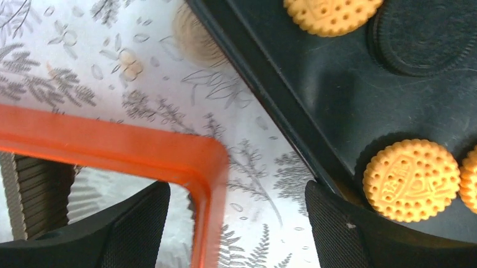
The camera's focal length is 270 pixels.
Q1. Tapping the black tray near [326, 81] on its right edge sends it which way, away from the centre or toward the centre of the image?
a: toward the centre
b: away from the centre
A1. a

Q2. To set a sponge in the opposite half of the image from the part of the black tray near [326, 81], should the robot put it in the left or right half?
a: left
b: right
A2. a

